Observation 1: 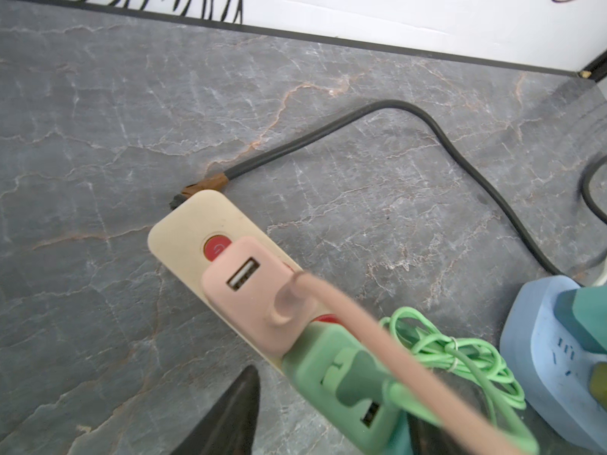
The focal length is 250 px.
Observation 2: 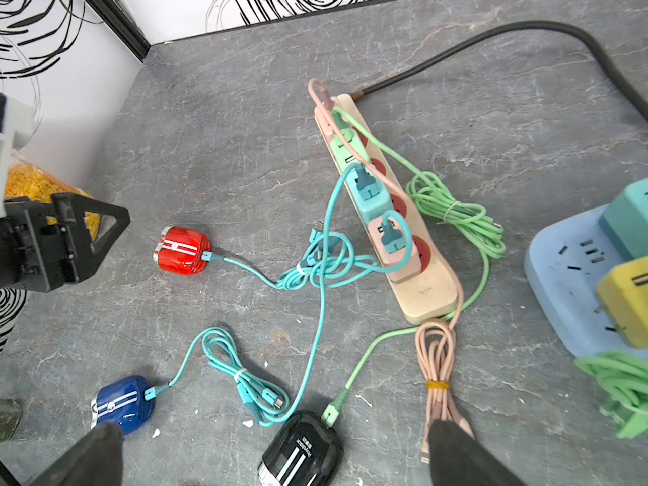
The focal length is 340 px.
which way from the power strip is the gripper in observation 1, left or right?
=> Left
